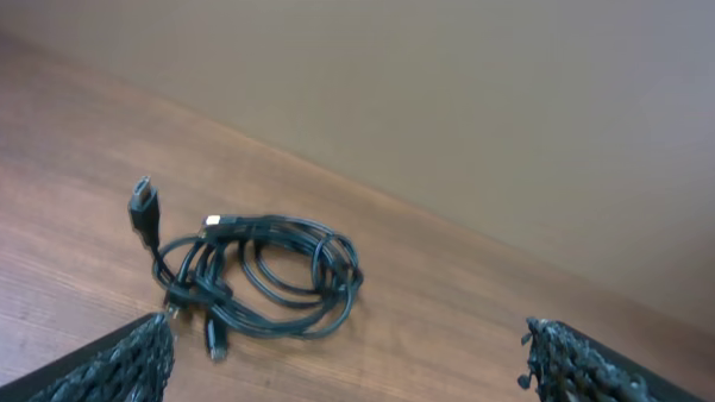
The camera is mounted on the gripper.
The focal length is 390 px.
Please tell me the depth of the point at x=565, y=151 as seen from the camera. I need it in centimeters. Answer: 61.3 centimeters
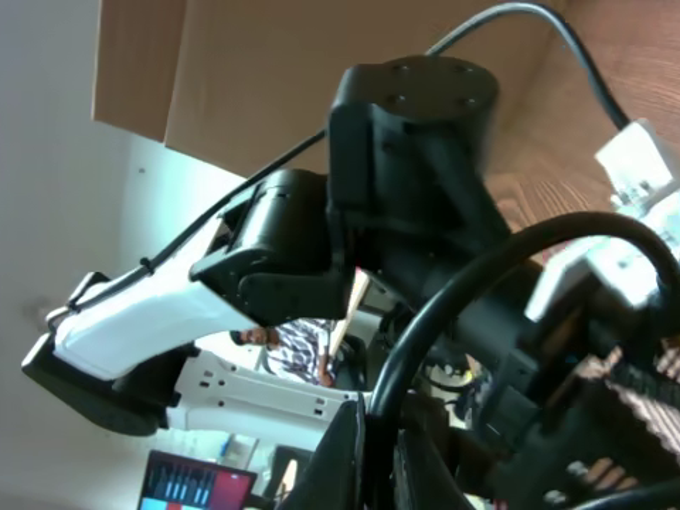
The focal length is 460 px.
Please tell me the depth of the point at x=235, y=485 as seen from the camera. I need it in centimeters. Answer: 181.3 centimeters
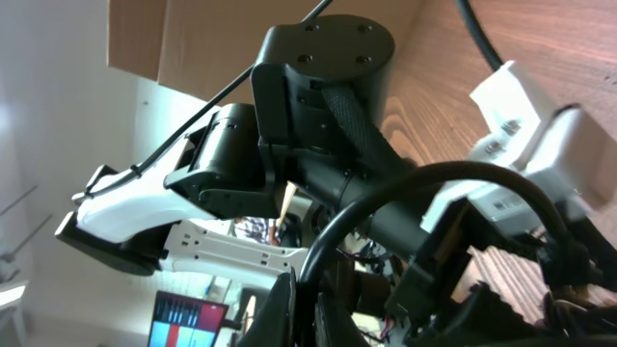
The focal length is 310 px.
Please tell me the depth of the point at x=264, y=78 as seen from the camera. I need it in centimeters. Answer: 15.6 centimeters
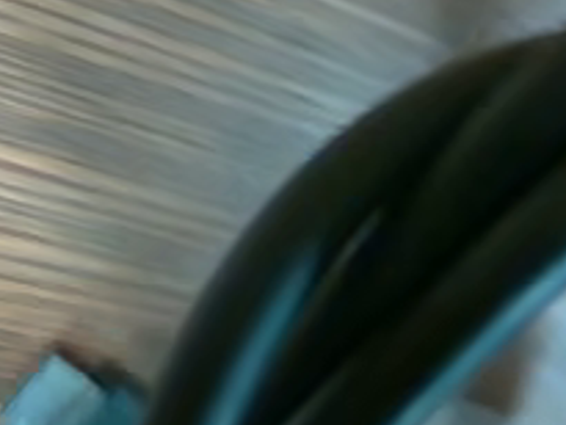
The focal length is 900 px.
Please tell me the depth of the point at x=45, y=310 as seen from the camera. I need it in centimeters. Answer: 13.1 centimeters
